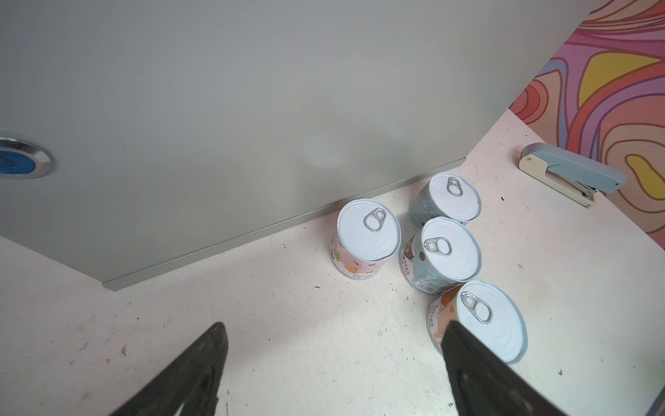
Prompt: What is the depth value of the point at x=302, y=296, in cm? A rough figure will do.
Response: 27cm.

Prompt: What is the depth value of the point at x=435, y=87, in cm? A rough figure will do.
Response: 23cm.

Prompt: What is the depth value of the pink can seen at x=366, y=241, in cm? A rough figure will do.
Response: 26cm.

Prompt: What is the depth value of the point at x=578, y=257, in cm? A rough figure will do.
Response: 38cm.

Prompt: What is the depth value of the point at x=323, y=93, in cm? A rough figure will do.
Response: 17cm.

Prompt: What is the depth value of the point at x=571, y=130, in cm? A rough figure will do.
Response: 54cm.

